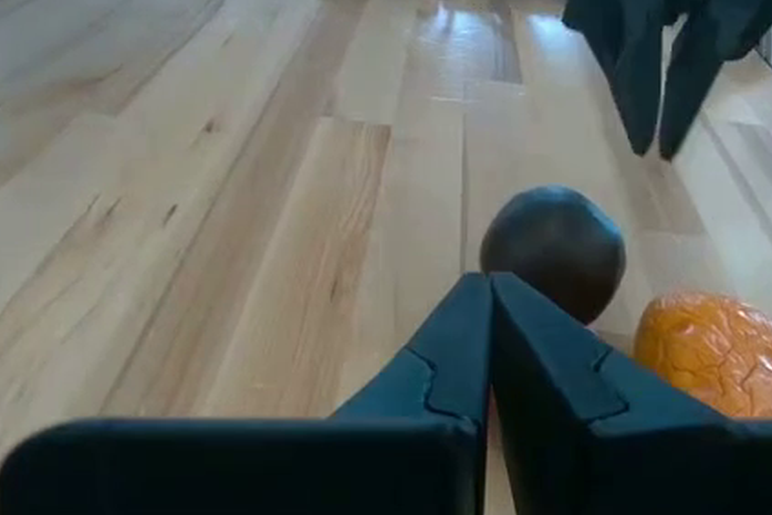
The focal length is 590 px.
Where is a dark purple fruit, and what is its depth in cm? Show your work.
Location: (553, 241)
Endpoints: (499, 214), (619, 278)
Apparent span = √((619 - 499)² + (278 - 214)²) = 136 px
True span ≈ 5.1 cm
Distance from the camera = focal length × true span / apparent span = 590 × 5.1 / 136 = 22.1 cm
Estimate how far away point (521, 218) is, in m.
0.228
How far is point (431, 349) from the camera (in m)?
0.073
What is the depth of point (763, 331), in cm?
19.6
